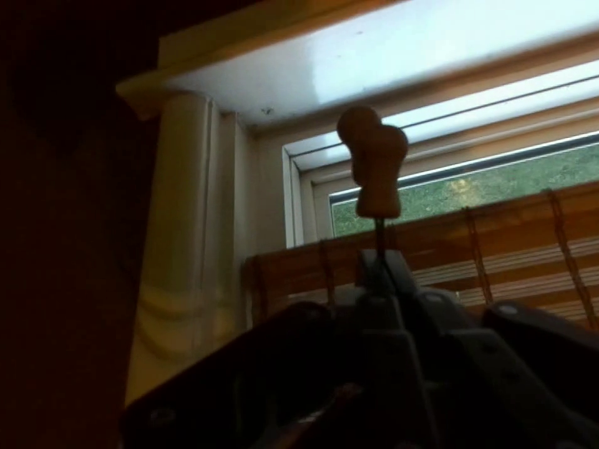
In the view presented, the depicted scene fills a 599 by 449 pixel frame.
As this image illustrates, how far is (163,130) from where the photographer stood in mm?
392

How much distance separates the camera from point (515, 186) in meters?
0.431

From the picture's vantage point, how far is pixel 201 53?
0.384m

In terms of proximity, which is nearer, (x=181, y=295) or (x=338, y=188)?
(x=181, y=295)

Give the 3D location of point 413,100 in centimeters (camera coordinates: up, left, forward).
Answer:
(11.2, -10.3, 41.2)

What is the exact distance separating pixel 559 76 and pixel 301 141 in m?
0.228

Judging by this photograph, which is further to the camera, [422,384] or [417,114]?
[417,114]

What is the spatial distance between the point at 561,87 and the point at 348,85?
0.602 feet

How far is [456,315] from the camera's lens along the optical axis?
12.1 cm

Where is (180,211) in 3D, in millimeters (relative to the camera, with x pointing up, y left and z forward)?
(10, 90, 346)

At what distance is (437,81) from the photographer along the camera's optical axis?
1.335ft

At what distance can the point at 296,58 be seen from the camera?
37.7 cm

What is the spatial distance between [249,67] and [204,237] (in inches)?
5.86

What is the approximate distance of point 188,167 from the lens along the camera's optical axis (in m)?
0.365

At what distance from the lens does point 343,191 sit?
46.7cm

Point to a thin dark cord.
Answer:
(379, 232)

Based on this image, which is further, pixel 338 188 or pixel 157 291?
pixel 338 188

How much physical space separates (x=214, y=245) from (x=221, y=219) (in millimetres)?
27
